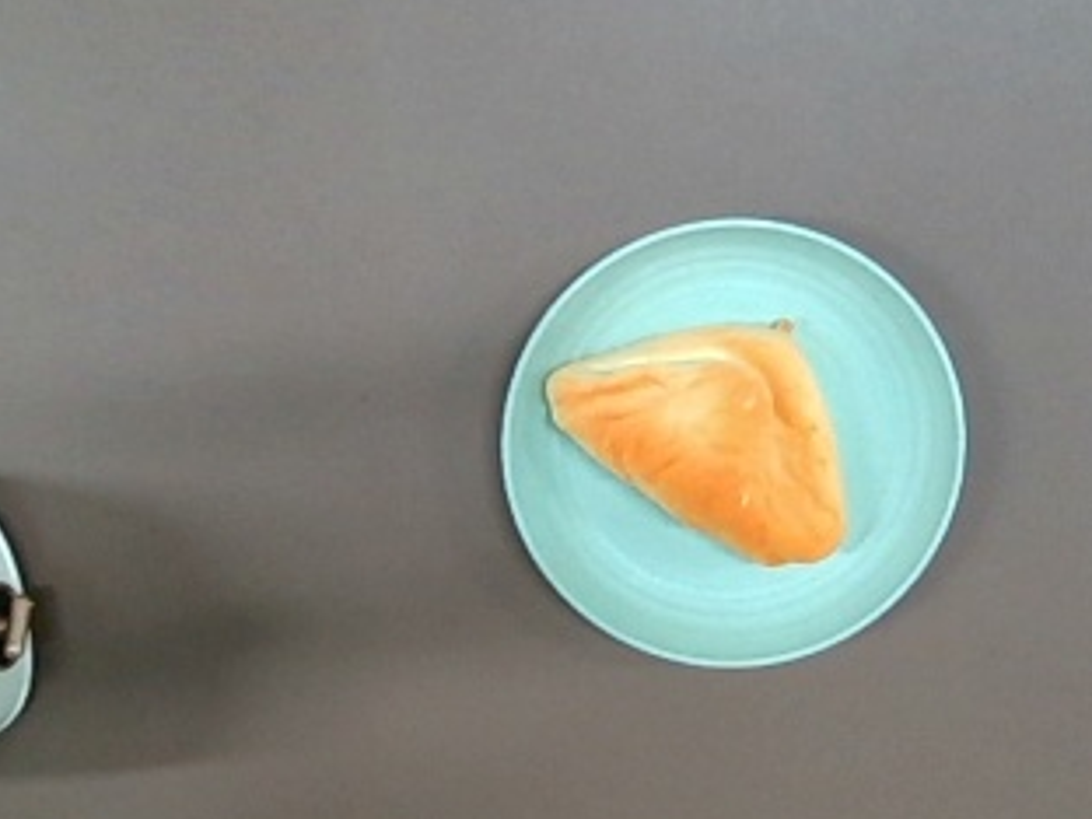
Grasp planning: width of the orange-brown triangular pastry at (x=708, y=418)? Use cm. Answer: 9.0 centimeters
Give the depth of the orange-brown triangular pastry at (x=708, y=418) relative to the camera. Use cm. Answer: 55.2 centimeters
